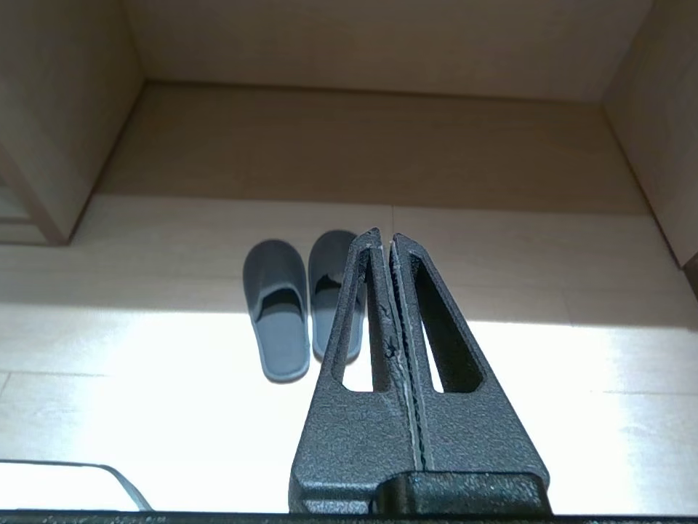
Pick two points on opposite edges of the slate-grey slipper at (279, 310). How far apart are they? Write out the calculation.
Real span ~ 9.6 cm
Edge pixels: (249, 312), (306, 309)
Span in the image = sqrt((306 - 249)**2 + (312 - 309)**2) = 57 px
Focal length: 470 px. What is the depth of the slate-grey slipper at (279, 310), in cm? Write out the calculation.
Depth = focal length * real span / span in the image = 470 * 9.6 / 57 = 79.2 cm
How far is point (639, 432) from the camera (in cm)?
71.3
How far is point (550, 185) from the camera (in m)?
1.02
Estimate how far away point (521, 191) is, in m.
1.00
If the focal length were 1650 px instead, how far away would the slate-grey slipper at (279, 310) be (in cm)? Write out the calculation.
Depth = focal length * real span / span in the image = 1650 * 9.6 / 57 = 277.9 cm
